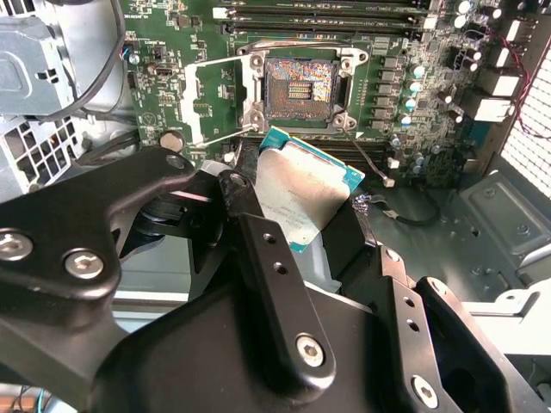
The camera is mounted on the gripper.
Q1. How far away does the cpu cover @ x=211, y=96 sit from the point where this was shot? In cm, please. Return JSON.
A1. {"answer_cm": 28.9}

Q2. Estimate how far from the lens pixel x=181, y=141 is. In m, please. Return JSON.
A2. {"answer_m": 0.308}

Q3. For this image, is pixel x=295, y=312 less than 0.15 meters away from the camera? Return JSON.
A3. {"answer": true}

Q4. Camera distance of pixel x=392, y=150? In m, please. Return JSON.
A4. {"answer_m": 0.303}

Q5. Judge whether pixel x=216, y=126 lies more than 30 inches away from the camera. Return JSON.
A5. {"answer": false}

